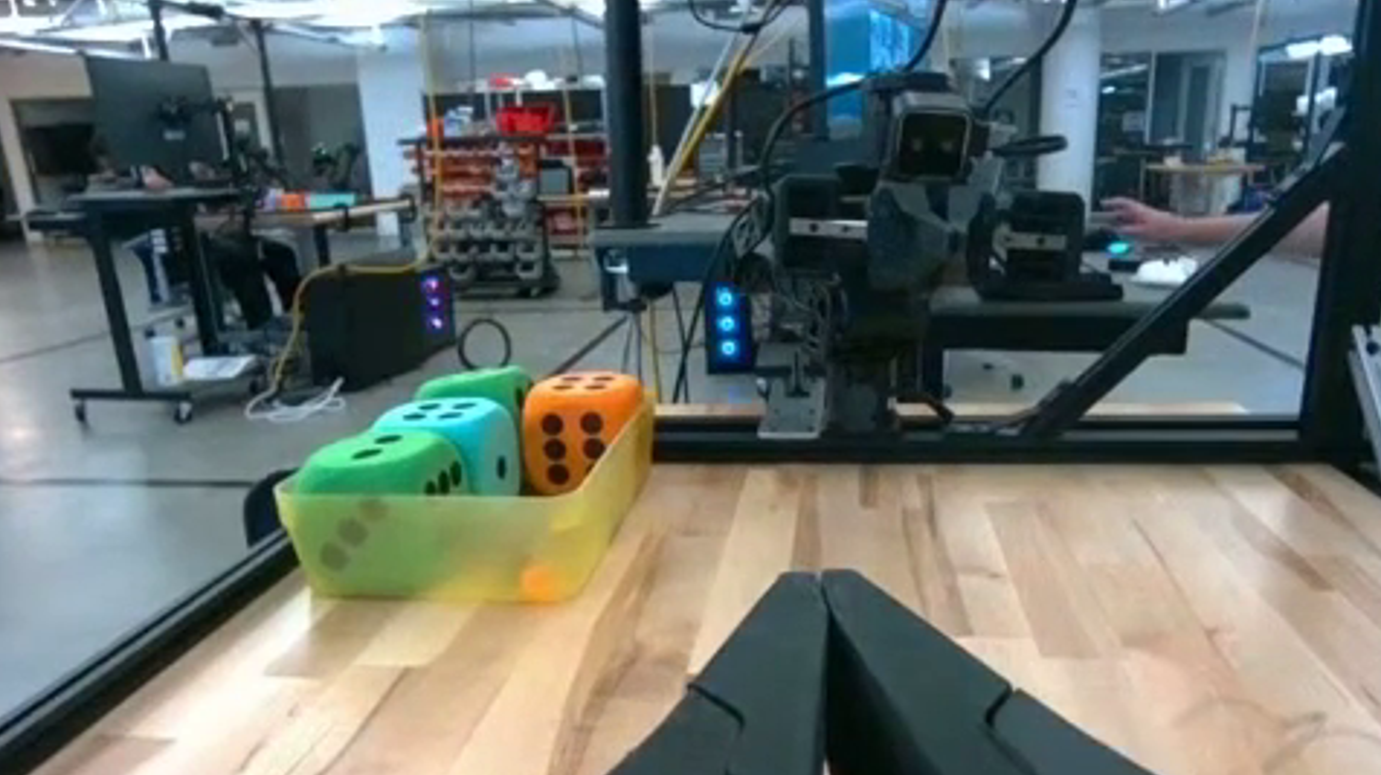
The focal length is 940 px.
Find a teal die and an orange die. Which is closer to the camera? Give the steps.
Teal die: pixel (468, 419), depth: about 62.1 cm
Orange die: pixel (584, 404), depth: about 69.1 cm
Compare the depths: 62.1 < 69.1
Closer: teal die
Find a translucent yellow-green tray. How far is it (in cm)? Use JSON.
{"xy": [390, 547], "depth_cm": 53.9}
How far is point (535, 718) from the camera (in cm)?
43.0
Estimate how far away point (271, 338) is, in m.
4.550
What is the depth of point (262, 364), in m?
4.428
